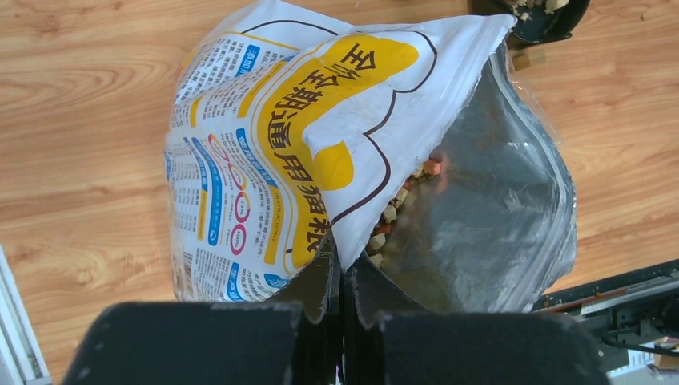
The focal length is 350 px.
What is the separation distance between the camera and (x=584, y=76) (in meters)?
0.447

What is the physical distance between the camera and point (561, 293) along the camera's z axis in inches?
19.54

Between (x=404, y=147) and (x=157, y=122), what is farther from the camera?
(x=157, y=122)

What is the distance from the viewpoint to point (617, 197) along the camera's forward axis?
0.485m

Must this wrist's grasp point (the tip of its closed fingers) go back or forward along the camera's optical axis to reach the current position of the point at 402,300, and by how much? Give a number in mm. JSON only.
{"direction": "back", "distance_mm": 69}

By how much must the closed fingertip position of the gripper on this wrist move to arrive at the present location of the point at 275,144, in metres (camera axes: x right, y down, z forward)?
(-0.032, -0.042, 0.017)

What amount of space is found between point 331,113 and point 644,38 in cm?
53.5

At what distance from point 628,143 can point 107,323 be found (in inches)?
24.11

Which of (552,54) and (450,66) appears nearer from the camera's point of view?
(450,66)

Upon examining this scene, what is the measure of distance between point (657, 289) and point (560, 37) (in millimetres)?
426

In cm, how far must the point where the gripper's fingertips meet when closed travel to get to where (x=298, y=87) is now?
7.6

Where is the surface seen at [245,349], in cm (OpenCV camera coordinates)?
(-0.9, 1.4, 3.1)

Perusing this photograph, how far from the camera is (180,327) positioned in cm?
3.2

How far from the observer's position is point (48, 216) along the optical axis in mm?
367

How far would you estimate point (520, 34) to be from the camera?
38.7 centimetres

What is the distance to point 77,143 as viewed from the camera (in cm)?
36.1

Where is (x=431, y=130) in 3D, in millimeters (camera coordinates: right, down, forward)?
(34, -26, 136)

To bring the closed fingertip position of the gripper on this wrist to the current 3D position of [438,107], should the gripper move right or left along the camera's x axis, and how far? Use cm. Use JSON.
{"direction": "right", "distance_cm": 4.0}

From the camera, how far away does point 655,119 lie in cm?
47.6

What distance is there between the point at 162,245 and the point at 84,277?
90 mm

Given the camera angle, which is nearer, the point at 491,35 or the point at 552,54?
the point at 491,35

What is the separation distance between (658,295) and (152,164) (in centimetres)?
72.5

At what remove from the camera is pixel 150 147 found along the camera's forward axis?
1.229 ft

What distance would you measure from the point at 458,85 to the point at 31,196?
438 millimetres

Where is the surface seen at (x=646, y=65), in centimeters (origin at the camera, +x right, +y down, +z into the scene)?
(40.4, -17.5, 46.0)

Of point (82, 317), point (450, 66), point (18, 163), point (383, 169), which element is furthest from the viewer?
point (82, 317)

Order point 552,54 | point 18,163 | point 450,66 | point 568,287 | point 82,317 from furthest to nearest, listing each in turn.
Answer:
point 568,287 → point 552,54 → point 82,317 → point 18,163 → point 450,66
